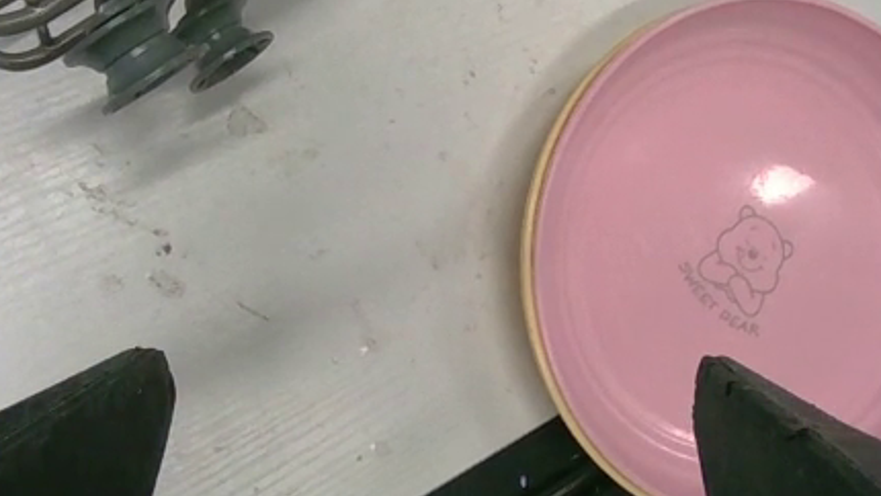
If you cut the photo in half but wanted to keep the pink plate at 757,222, which half would you keep, left or right?
Answer: right
If the pink plate at 757,222 were pushed to the left in the image, would it end up nearer the photo's centre?
Answer: yes
